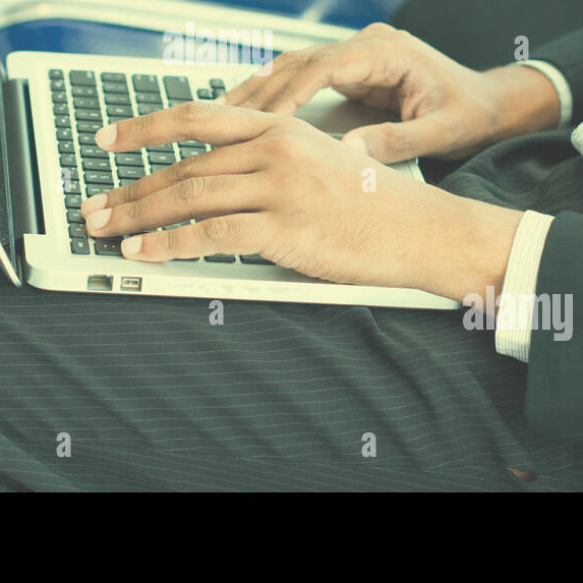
[request] What's the distance from my viewpoint to the laptop keyboard near (117, 168)?
[reply] 912 mm
[request] If I'm looking through this camera, how far away is the shirt cuff near (521, 287)?
[reply] 823 mm
[request] Find how much deeper the surface at (475, 40) is than the surface at (341, 330) in this image.
[reply] 456 mm
[request] Find the real distance, not the image one, between the shirt cuff near (521, 287) and the laptop keyboard near (117, 168).
[reply] 225 mm
[request] How far is the pinstriped trousers near (138, 362) from me, looking through this camera?
[reply] 809 mm
[request] depth from camera for the surface at (232, 240)
[reply] 814 mm
[request] quick q: the surface at (570, 338) under 1800 mm from the cam? Yes or no?
[reply] Yes
